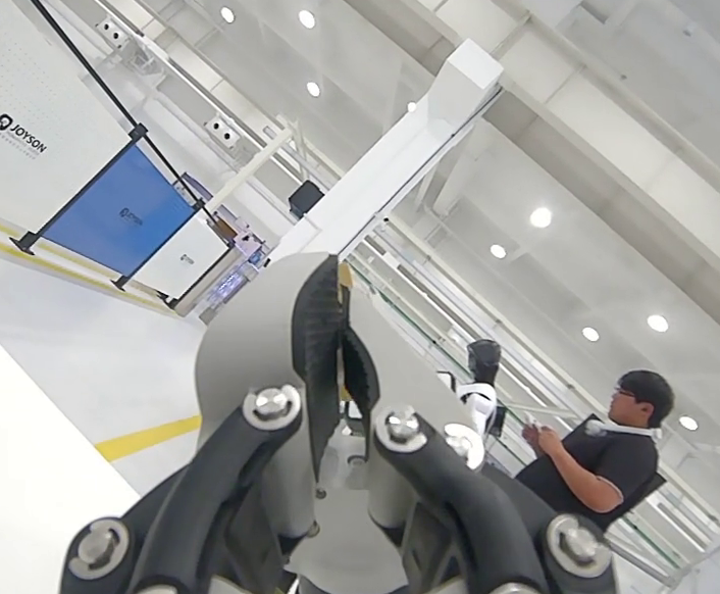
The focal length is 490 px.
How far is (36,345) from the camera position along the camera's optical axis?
2270 millimetres

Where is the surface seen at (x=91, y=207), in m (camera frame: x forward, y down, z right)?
(3.516, -0.653, -1.967)

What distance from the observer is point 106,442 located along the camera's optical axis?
211.2 centimetres

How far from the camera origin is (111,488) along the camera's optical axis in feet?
1.837

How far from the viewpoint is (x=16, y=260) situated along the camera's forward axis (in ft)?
9.472

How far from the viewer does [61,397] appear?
2.091m

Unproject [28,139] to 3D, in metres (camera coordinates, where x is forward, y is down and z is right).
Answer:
(2.664, -0.886, -1.865)

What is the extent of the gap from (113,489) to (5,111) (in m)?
2.672

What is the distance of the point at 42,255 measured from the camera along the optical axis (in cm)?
337.4

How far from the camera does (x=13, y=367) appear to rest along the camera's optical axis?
595mm

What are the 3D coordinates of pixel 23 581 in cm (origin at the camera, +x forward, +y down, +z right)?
(35.9, 22.0, -26.1)

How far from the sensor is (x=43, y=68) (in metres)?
2.404

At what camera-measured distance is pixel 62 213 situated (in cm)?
333.1
